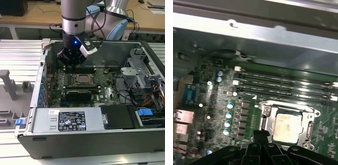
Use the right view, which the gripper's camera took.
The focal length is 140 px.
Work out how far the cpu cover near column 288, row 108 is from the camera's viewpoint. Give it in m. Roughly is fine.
0.21 metres
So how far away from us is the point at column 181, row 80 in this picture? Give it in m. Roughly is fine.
0.18 metres
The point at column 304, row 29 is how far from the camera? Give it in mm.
65 millimetres
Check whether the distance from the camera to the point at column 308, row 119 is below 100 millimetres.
no
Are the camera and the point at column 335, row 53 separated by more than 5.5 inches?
no
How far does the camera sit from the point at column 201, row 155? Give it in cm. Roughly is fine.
21 centimetres
